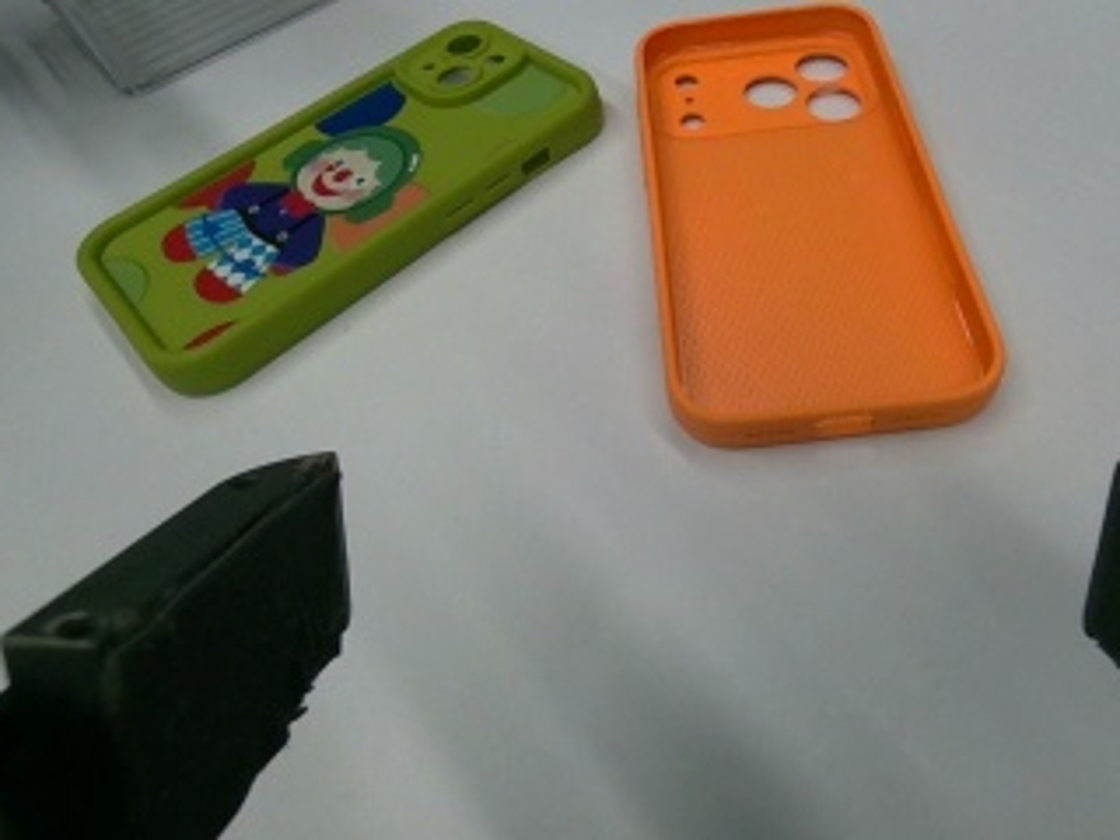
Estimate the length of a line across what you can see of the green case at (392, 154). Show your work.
Actual size ≈ 14.9 cm
Endpoints: (126, 332), (545, 53)
Size in the image = sqrt((545 - 126)^2 + (332 - 53)^2) = 503 px
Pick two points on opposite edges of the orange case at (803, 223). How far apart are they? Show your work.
Actual size ≈ 7.6 cm
Endpoints: (654, 241), (946, 206)
Size in the image = sqrt((946 - 654)^2 + (241 - 206)^2) = 294 px
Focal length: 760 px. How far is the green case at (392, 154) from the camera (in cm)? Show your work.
Depth = focal length * actual size / size in the image = 760 * 14.9 / 503 = 22.5 cm
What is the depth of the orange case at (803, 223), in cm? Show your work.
Depth = focal length * actual size / size in the image = 760 * 7.6 / 294 = 19.6 cm
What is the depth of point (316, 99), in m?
0.245
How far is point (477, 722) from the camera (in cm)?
14.5
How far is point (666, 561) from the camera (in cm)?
15.8
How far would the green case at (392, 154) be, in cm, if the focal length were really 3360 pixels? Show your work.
Depth = focal length * actual size / size in the image = 3360 * 14.9 / 503 = 99.5 cm
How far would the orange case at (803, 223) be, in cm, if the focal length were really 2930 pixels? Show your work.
Depth = focal length * actual size / size in the image = 2930 * 7.6 / 294 = 75.7 cm
